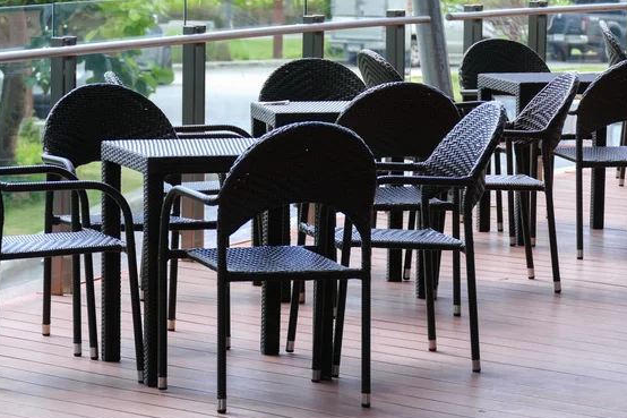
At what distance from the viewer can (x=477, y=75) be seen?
10.0 metres

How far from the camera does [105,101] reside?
6898 mm

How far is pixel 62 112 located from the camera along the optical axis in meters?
6.77

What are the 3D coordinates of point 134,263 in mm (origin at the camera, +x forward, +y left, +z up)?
(5990, 540, -164)

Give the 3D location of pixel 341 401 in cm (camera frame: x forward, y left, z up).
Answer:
(568, -8, -55)

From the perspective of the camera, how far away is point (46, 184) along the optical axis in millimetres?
5809

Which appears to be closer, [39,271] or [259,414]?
[259,414]

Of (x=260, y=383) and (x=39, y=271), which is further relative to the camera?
(x=39, y=271)

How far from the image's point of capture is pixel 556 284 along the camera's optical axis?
25.4 feet

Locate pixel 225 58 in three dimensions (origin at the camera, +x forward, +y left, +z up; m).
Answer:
(9.06, 0.40, 0.69)

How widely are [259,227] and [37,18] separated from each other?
1.18 meters

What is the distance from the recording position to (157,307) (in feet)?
19.3

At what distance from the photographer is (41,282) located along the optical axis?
7780 mm

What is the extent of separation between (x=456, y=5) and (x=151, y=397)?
6956 mm

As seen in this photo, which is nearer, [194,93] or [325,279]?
[325,279]

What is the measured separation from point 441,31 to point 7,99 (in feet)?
12.8

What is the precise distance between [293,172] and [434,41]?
558 cm

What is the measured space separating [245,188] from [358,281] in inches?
108

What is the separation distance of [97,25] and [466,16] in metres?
3.73

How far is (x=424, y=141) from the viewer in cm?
717

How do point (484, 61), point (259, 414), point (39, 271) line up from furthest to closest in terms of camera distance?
point (484, 61) > point (39, 271) > point (259, 414)

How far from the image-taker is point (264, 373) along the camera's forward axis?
607 cm

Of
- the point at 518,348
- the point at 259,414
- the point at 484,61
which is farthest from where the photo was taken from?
the point at 484,61
